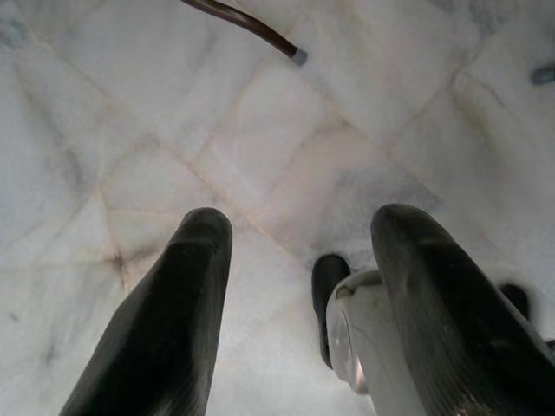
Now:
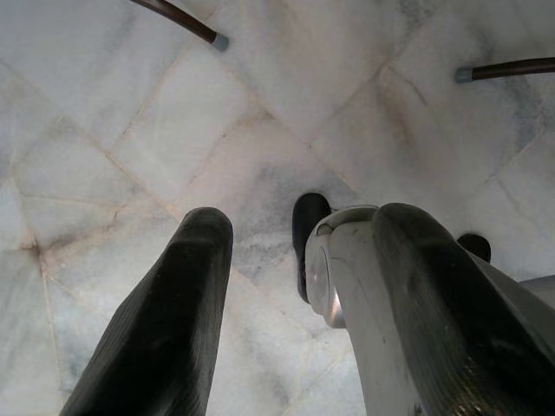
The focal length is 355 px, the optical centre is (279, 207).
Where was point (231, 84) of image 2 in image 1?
[309, 95]
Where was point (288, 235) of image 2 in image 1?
[369, 242]
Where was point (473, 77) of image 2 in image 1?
[553, 78]
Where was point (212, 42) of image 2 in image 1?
[292, 56]
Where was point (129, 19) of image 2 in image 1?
[212, 39]
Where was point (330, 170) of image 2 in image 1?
[410, 175]
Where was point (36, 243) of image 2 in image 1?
[119, 254]
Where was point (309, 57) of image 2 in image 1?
[384, 67]
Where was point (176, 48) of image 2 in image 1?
[255, 65]
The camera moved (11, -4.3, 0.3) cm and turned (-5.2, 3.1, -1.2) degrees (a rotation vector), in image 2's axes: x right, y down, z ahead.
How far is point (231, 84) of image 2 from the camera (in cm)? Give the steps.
Match in image 1: (309, 95)
Lens distortion: small
Corrected for the turn = (309, 95) rotated by (5.2, -3.1, 1.2) degrees = (293, 59)
Shift in x = 293 - 231 = 62 px
Pixels from centre = 293 - 279 = 14 px
Depth = (focal length · move right - pixels from centre · move ahead) / shift = (355 · 11 - 14 · 0.3) / 62 = (3905 - 4.2) / 62 = 3900.8 / 62 = 62.9 cm
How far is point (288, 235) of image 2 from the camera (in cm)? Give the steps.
Match in image 1: (369, 242)
Lens distortion: small
Corrected for the turn = (369, 242) rotated by (5.2, -3.1, 1.2) degrees = (348, 211)
Shift in x = 348 - 288 = 60 px
Pixels from centre = 348 - 279 = 69 px
Depth = (focal length · move right - pixels from centre · move ahead) / shift = (355 · 11 - 69 · 0.3) / 60 = (3905 - 20.7) / 60 = 3884.3 / 60 = 64.7 cm
